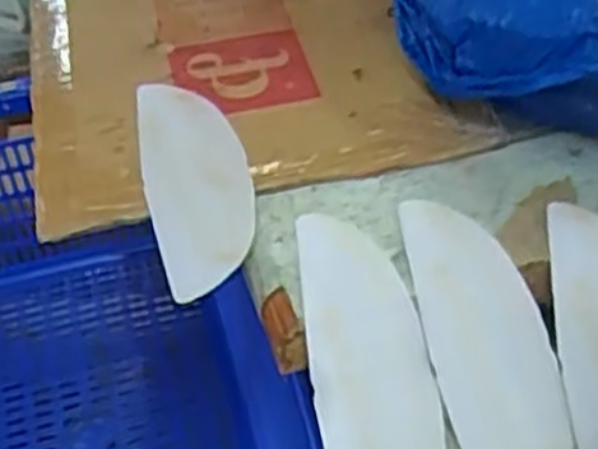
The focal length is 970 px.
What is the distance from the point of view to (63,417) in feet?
3.347

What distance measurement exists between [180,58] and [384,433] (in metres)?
0.363

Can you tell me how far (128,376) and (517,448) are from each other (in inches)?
23.56

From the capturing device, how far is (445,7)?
63.4 cm

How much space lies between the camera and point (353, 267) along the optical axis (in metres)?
0.575

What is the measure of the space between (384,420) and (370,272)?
0.088 metres

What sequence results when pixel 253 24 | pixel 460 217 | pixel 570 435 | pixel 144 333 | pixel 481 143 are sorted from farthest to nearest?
1. pixel 144 333
2. pixel 253 24
3. pixel 481 143
4. pixel 460 217
5. pixel 570 435

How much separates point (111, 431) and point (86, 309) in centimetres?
18.6

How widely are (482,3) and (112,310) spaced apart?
644 mm

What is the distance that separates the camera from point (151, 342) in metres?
1.079

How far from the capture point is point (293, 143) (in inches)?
26.81

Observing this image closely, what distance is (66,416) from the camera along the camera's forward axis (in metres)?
1.018

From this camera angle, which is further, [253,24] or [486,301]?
[253,24]

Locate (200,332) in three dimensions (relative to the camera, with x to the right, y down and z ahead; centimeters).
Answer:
(-10.8, 11.9, 106.3)

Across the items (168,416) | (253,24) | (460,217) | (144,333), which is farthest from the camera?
(144,333)

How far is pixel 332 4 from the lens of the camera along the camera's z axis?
0.822 metres

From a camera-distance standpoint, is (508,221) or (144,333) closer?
(508,221)

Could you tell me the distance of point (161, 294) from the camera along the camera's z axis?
3.714 ft

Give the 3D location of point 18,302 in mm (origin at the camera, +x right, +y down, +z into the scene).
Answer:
(-327, 92, 1133)

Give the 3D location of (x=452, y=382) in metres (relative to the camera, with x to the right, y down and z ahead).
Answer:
(0.089, 0.092, 0.556)

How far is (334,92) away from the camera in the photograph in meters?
0.721

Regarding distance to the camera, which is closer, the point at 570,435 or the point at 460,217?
the point at 570,435

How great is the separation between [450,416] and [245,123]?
0.887 ft
